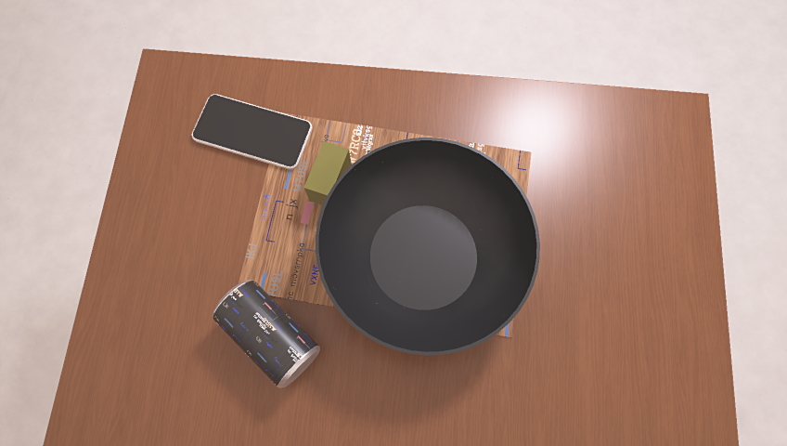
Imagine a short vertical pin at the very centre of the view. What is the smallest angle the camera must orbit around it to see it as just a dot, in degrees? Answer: 17 degrees.
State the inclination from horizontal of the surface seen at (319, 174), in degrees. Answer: 0 degrees.
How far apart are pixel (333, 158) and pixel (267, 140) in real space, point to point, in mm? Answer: 115mm.
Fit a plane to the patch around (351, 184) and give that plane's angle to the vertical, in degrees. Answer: 22 degrees.
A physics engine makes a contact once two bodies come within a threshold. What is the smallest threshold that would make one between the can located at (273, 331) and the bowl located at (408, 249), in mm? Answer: 54mm.
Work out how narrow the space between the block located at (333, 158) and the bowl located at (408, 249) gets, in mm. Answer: 17mm.
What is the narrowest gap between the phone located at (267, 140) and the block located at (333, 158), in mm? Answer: 33mm.
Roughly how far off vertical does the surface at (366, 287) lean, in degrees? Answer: 49 degrees.
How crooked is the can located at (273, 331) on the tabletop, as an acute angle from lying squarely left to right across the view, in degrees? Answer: 44 degrees.
